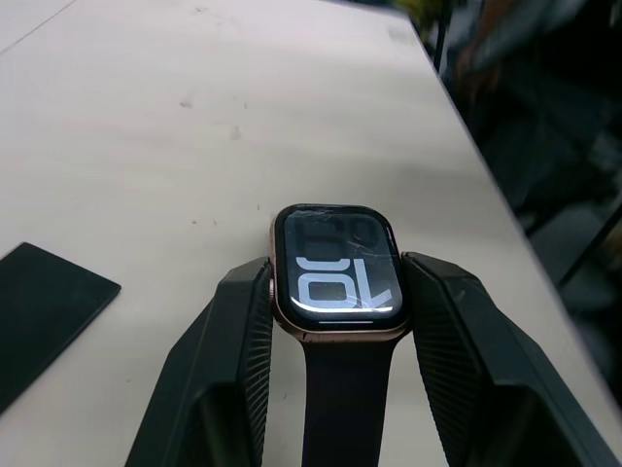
I need the actual distance from the surface at (387, 379) to the surface at (192, 98), not the on-screen one. Give it in cm. -> 27.9
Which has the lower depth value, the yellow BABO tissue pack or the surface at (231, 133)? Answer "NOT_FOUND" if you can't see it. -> NOT_FOUND
camera to the surface at (249, 325) distance pls
Give it in cm. -> 7.1
Find the dark strap. Give the pixel, then the depth in cm. Answer "NOT_FOUND" if you can't see it. -> (345, 408), 8.7 centimetres
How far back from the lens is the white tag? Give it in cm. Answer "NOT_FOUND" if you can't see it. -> NOT_FOUND
